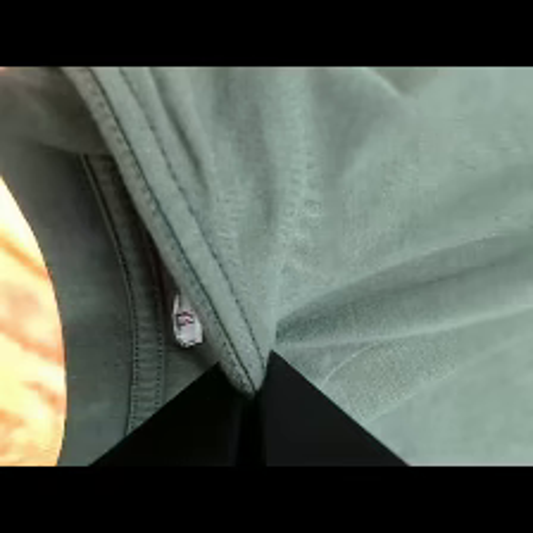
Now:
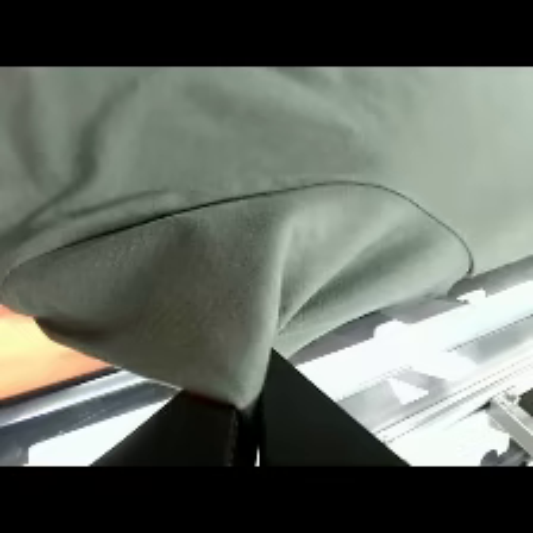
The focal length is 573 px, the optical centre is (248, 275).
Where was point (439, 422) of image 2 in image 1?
out of view
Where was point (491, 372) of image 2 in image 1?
out of view
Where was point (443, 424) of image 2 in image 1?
out of view
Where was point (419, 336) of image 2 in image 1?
out of view
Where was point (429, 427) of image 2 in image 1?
out of view
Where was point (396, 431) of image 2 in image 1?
out of view
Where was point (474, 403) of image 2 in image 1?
out of view
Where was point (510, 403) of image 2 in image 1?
out of view
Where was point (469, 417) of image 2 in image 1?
out of view
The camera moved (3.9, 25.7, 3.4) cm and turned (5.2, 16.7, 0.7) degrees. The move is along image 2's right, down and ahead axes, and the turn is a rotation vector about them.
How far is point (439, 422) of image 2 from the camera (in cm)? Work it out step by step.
Match in image 1: out of view, so can't triangulate
Depth ~ 49.5 cm
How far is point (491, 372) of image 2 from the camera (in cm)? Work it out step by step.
Match in image 1: out of view, so can't triangulate
Depth ~ 53.5 cm
